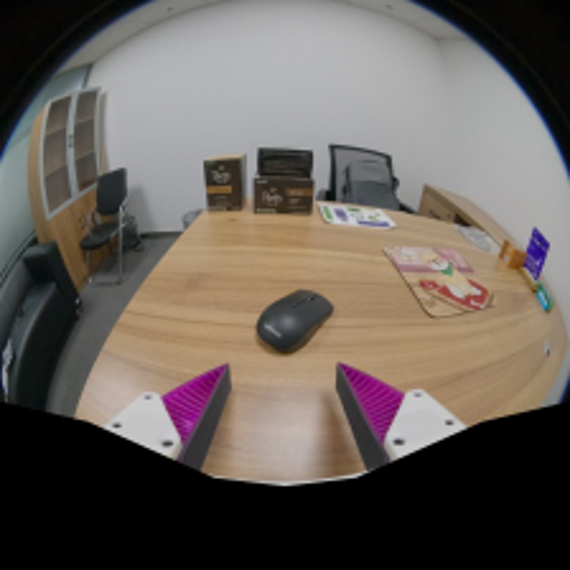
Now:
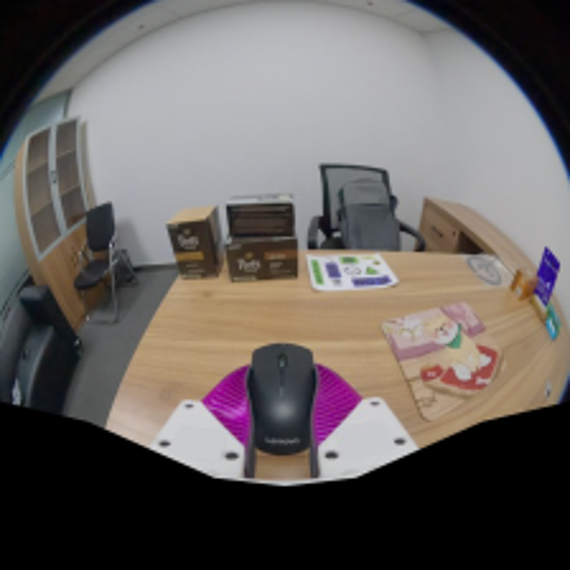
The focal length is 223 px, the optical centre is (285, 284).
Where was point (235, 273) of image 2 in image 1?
[258, 205]
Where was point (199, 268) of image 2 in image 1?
[227, 200]
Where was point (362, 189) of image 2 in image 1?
[367, 168]
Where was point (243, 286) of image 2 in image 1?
[264, 216]
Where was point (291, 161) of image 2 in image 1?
[302, 141]
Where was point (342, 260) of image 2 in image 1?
[348, 209]
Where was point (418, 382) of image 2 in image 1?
[418, 288]
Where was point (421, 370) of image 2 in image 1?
[419, 280]
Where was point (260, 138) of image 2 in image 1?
[275, 118]
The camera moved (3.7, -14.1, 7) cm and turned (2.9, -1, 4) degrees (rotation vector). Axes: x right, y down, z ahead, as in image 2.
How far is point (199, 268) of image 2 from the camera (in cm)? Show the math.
Match in image 1: (227, 200)
Lens distortion: too large to triangulate
Estimated depth ≈ 47.9 cm
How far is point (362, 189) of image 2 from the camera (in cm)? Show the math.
Match in image 1: (367, 168)
Lens distortion: too large to triangulate
Estimated depth ≈ 103.9 cm
